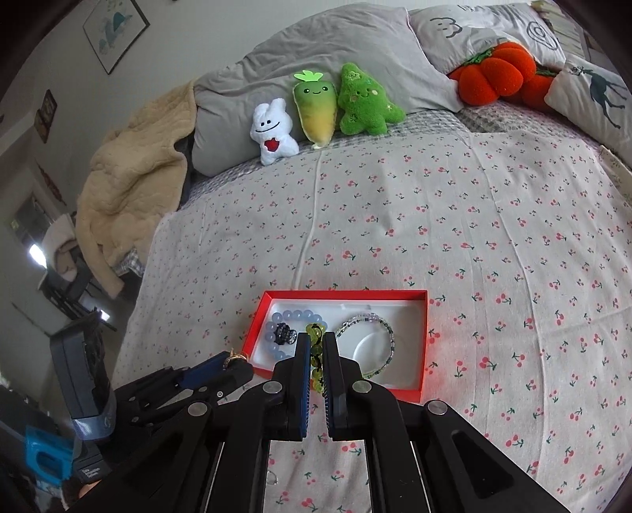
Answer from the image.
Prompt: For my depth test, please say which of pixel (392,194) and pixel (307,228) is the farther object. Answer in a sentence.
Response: Pixel (307,228) is further away.

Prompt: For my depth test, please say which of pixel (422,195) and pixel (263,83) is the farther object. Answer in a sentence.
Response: Pixel (263,83) is further away.

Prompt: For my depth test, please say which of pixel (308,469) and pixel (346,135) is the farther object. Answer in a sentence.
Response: Pixel (346,135) is further away.

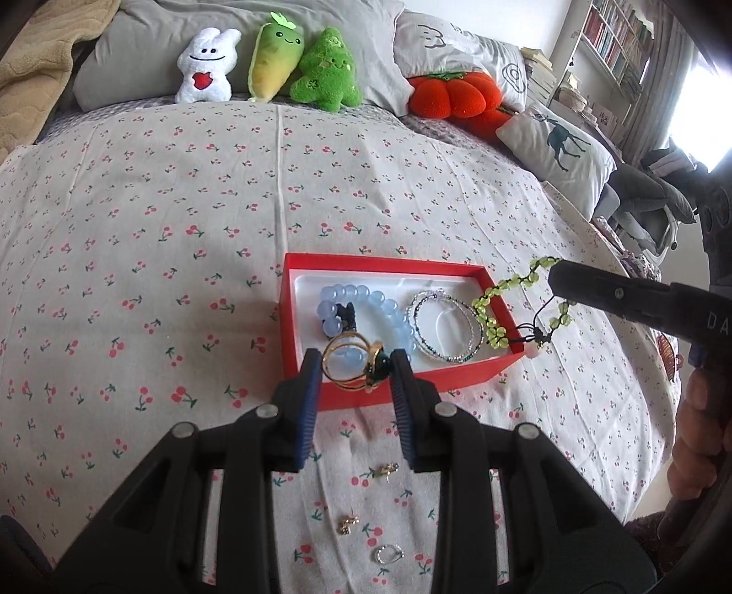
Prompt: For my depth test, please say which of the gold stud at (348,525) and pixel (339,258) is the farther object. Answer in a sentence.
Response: Pixel (339,258) is further away.

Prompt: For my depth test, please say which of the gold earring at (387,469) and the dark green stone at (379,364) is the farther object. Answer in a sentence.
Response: The gold earring is further away.

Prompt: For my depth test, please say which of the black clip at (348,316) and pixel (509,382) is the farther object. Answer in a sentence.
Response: Pixel (509,382) is further away.

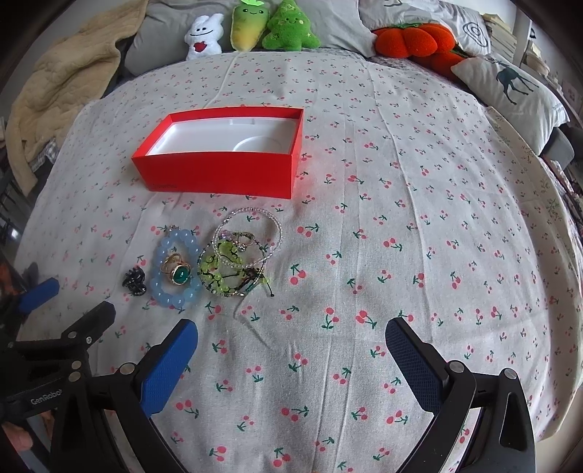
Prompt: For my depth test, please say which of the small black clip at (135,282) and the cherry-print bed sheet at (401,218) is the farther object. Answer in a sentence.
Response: The cherry-print bed sheet is further away.

